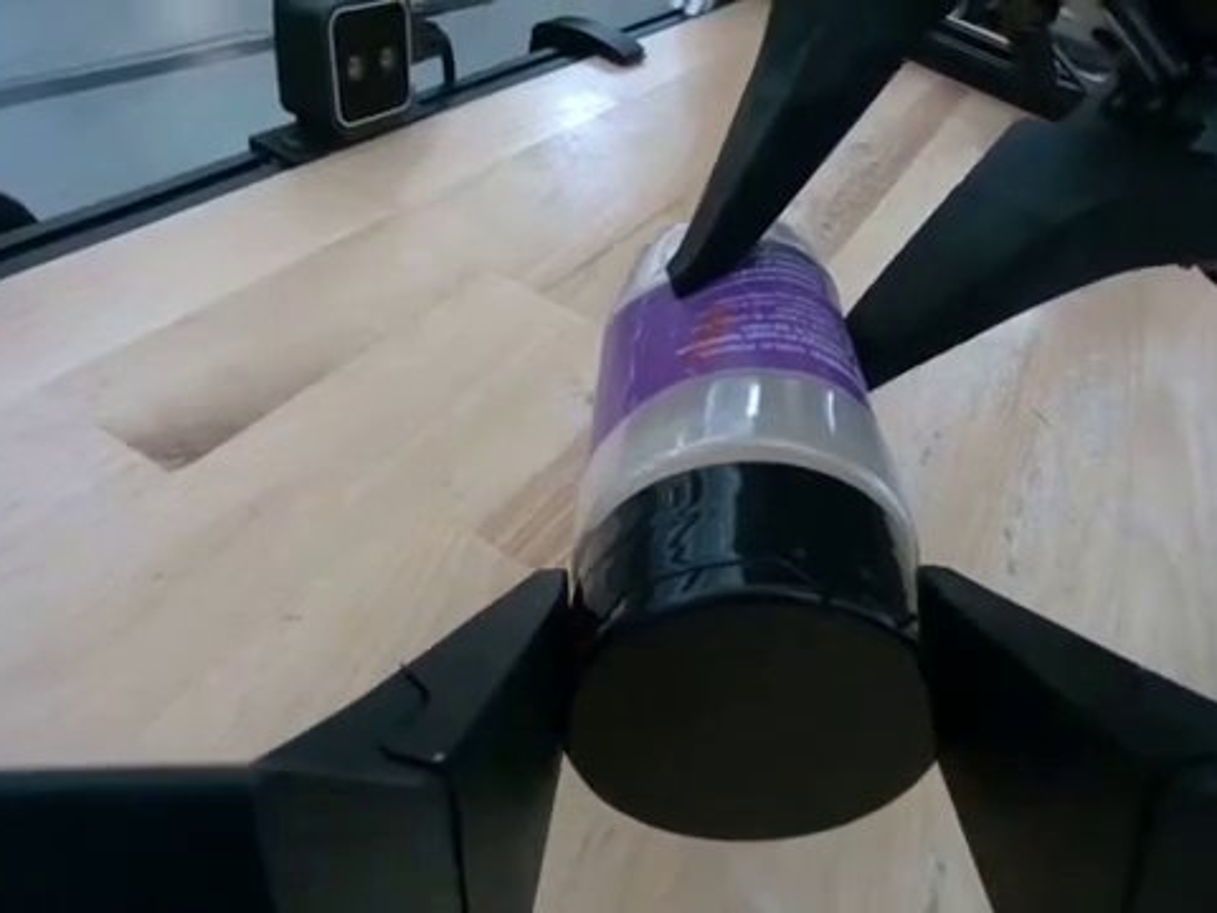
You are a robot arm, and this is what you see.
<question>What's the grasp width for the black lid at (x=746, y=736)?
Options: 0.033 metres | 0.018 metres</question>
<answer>0.033 metres</answer>
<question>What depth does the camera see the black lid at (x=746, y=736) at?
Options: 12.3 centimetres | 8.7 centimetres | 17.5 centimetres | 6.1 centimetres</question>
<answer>8.7 centimetres</answer>
